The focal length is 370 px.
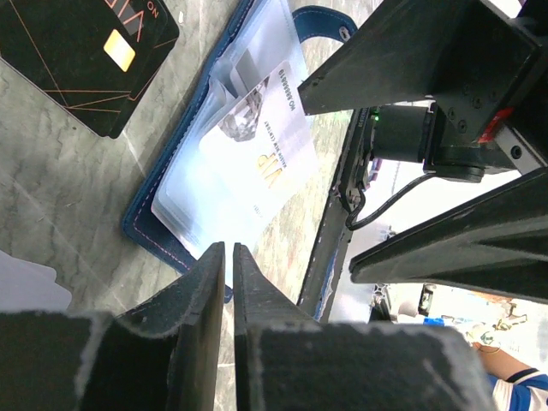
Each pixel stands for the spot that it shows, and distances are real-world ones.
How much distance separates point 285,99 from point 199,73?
0.043 m

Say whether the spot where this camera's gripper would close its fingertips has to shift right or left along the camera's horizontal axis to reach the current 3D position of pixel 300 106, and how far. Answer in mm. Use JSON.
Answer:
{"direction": "right", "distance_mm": 31}

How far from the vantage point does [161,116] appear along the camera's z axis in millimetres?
143

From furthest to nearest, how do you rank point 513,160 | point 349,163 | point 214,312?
point 349,163
point 513,160
point 214,312

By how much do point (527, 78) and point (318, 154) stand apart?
181 millimetres

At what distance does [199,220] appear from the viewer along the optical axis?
0.532ft

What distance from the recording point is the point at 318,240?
1.207 feet

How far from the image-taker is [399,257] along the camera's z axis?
12.1 centimetres

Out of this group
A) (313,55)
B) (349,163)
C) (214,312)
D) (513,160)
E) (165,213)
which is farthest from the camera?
(349,163)

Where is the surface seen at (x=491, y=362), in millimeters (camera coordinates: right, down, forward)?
(655, 474, 1158)

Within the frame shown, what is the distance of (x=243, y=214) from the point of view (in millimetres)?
195

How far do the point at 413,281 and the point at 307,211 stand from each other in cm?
19.2

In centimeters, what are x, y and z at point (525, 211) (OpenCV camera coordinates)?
(6.8, 0.2, 10.5)

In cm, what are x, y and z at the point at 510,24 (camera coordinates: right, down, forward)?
(9.2, -7.1, 15.2)

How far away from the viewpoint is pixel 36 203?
101mm

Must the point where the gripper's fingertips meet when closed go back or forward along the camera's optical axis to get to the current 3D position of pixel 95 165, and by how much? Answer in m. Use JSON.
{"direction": "back", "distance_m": 0.030}

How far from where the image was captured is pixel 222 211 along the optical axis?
0.582 ft

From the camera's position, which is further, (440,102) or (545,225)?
(440,102)

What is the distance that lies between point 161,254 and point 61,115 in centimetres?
6.9

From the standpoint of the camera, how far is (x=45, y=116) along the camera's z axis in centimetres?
10.0

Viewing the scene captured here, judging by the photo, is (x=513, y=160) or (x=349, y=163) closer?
(x=513, y=160)

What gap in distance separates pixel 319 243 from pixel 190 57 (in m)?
0.253

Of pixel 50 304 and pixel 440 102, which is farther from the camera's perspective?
pixel 440 102

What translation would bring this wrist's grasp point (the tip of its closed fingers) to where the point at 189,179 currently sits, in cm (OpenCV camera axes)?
(-1.6, -2.9, 0.2)

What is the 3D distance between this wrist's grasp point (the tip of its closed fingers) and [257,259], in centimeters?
10.1

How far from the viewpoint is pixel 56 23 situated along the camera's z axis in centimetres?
9.7

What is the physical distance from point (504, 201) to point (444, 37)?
99mm
